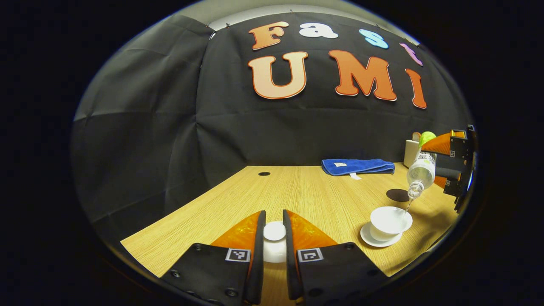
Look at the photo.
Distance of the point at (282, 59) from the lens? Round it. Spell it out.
fifty-six centimetres
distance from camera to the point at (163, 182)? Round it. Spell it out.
forty-five centimetres
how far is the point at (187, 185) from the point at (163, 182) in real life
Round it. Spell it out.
fifteen centimetres
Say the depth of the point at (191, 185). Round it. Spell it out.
sixty-two centimetres
